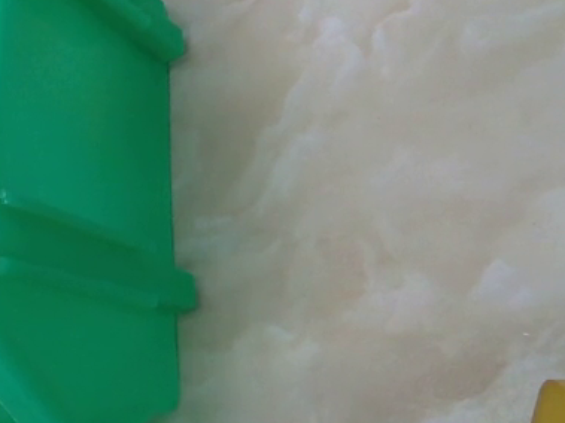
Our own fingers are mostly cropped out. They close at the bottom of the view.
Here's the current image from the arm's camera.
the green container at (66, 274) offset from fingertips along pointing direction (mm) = 40
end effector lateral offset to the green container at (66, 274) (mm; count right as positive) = -39
